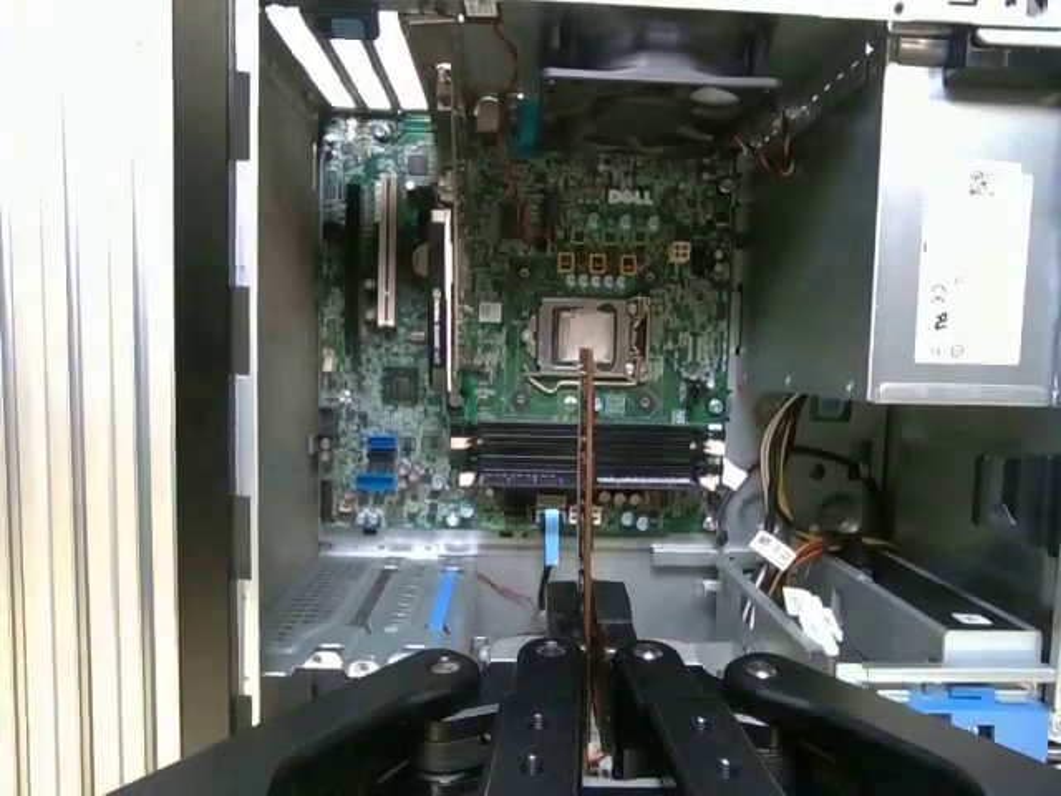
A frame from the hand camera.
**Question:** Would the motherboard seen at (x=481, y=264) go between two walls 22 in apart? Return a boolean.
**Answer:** true

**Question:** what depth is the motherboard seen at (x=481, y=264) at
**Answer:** 39.0 cm

